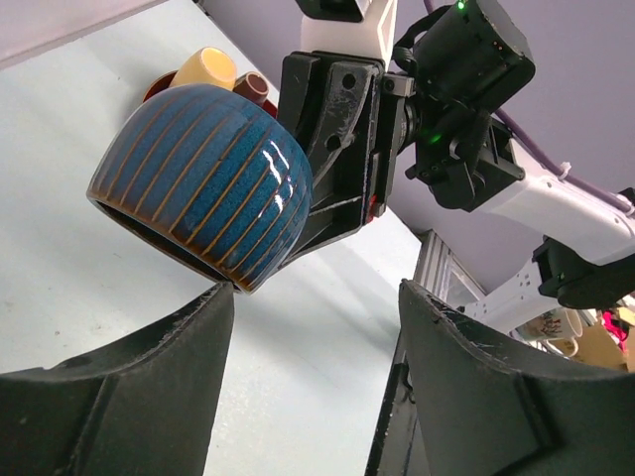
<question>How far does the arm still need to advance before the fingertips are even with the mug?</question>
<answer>22 mm.</answer>
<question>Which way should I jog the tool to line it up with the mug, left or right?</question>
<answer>Left.</answer>
